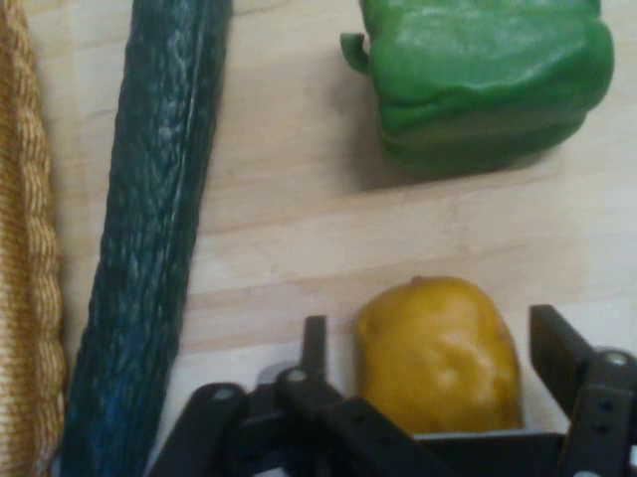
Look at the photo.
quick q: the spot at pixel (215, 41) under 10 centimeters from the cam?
No.
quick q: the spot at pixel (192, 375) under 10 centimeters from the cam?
No.
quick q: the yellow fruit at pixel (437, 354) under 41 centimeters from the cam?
Yes.
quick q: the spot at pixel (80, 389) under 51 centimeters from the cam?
Yes.
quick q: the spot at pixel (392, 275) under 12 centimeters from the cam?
No.
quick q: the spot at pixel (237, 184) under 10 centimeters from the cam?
No.
